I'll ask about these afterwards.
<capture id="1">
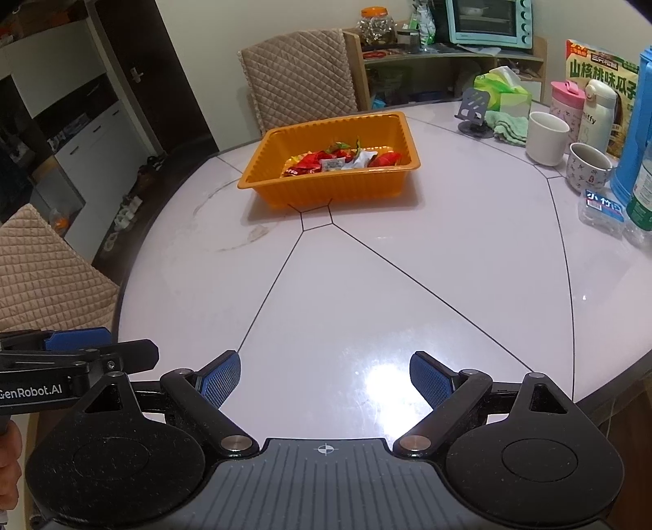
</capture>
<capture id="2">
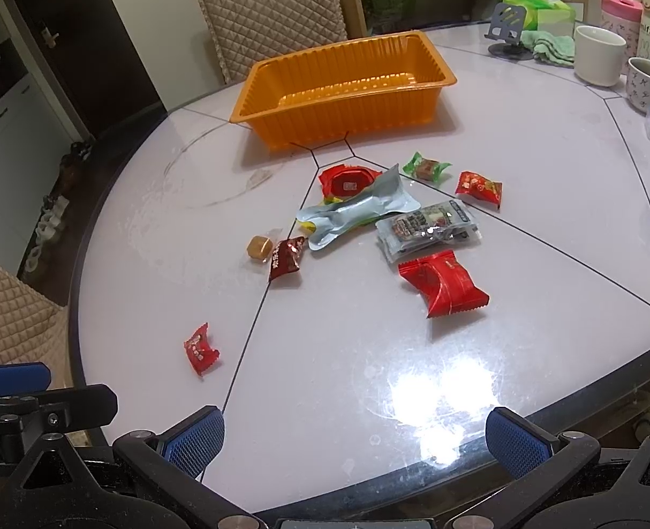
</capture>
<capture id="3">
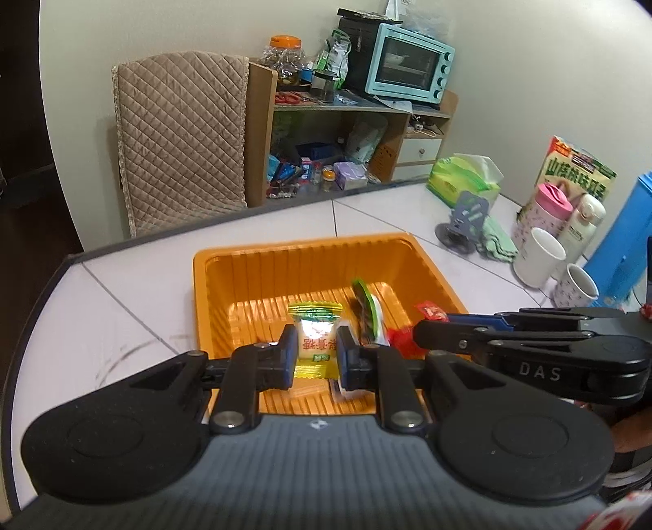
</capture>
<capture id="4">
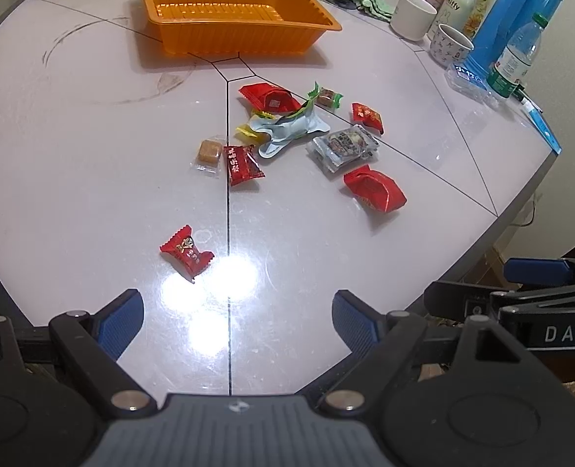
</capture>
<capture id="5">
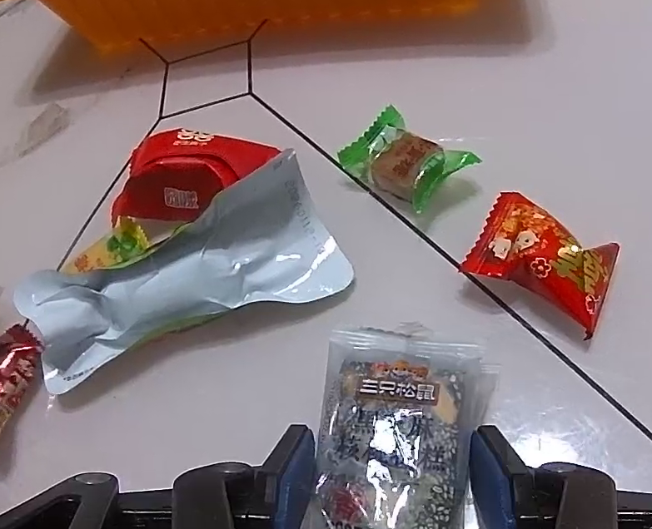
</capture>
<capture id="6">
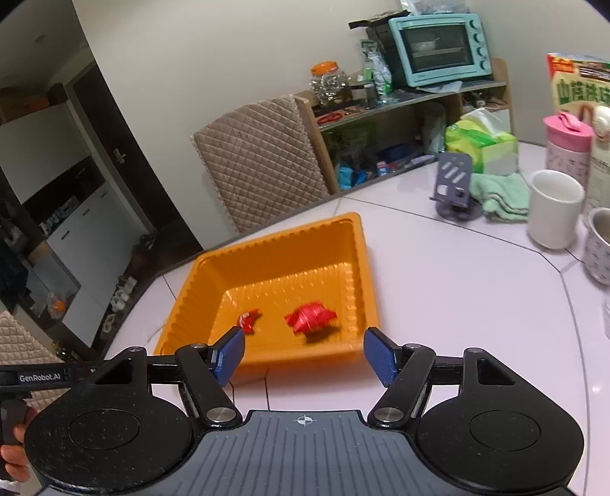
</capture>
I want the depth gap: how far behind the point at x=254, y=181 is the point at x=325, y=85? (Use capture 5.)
~7.6 centimeters.
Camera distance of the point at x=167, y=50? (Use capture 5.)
~31.9 centimeters.
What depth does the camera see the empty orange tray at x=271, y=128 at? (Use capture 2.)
~49.1 centimeters.
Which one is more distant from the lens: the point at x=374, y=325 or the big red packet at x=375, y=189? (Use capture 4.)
The big red packet at x=375, y=189.
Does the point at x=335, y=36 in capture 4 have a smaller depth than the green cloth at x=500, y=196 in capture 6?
Nope.
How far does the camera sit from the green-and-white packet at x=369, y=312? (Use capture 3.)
~33.4 centimeters.
